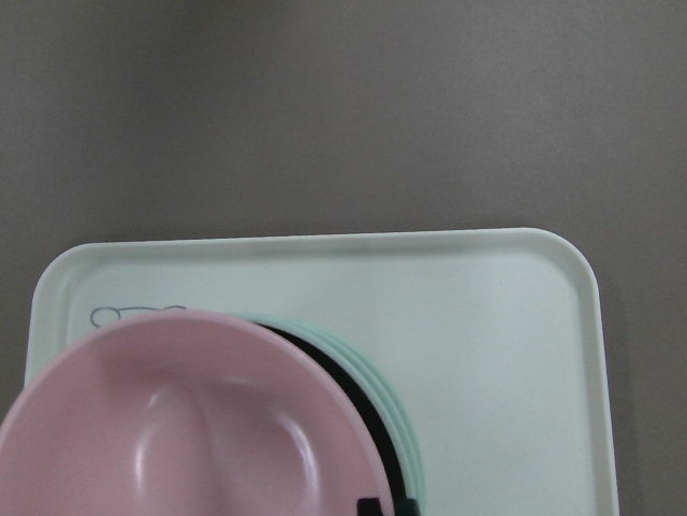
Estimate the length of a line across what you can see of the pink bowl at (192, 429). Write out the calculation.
Actual span: about 12.9 cm
Edges: (9, 413), (357, 413)
Apparent span = 357 - 9 = 348 px
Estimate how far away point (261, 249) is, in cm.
27.8
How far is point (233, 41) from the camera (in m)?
0.310
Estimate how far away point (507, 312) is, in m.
0.260
